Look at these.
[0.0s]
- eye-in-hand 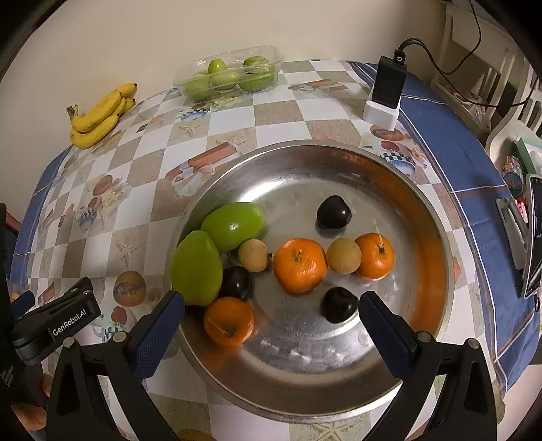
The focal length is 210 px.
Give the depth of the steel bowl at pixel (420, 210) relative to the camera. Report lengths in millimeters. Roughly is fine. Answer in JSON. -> {"estimate_mm": 149}
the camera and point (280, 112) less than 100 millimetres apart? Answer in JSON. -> {"estimate": false}
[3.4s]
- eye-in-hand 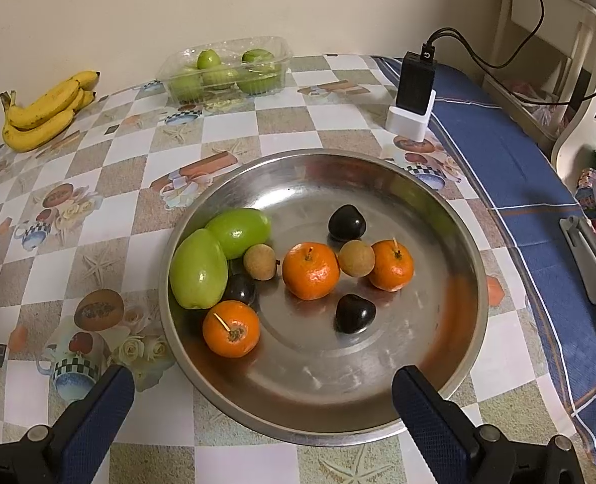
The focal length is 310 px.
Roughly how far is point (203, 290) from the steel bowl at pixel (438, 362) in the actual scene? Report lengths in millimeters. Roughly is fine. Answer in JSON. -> {"estimate_mm": 165}
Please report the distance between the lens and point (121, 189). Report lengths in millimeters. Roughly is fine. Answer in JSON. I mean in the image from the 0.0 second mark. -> {"estimate_mm": 241}
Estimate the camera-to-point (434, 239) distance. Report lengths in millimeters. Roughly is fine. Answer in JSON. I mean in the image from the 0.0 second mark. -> {"estimate_mm": 137}
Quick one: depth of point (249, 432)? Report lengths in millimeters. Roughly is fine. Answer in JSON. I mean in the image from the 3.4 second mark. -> {"estimate_mm": 166}
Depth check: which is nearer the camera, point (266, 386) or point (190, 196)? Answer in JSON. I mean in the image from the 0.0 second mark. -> {"estimate": "point (266, 386)"}
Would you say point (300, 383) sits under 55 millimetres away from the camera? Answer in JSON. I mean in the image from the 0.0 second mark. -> {"estimate": false}
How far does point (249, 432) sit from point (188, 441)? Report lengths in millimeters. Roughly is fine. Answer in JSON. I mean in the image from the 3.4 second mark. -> {"estimate_mm": 42}
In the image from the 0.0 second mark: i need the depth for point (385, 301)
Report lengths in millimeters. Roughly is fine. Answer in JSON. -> {"estimate_mm": 149}
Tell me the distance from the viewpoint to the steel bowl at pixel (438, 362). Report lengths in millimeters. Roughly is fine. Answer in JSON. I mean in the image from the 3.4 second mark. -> {"estimate_mm": 183}
